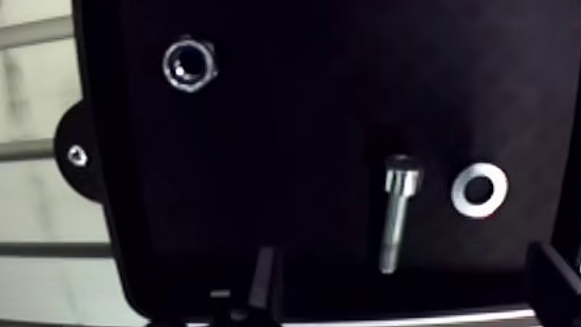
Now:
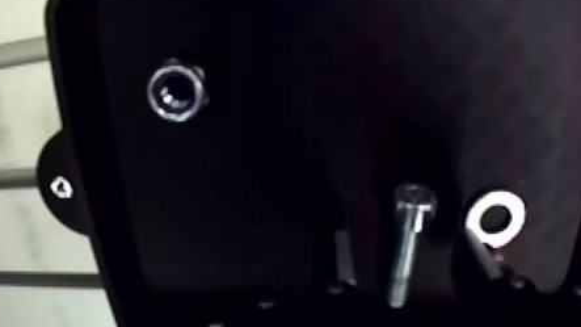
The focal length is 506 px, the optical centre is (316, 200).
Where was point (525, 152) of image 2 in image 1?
[505, 127]
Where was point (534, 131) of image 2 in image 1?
[513, 108]
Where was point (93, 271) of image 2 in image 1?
[105, 239]
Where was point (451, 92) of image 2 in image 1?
[436, 70]
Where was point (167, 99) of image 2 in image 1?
[179, 71]
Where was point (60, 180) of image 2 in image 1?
[76, 148]
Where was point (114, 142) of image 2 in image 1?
[129, 112]
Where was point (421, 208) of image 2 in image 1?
[410, 175]
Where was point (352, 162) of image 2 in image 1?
[346, 133]
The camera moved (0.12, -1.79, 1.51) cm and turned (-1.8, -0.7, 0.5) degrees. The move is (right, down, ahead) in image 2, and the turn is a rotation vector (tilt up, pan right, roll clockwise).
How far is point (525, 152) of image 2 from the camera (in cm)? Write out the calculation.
Same point in image 1: (505, 127)
Lens distortion: too large to triangulate
Depth ≈ 16.9 cm
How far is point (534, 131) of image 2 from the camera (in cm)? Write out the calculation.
Same point in image 1: (513, 108)
Lens distortion: too large to triangulate
Depth ≈ 16.5 cm
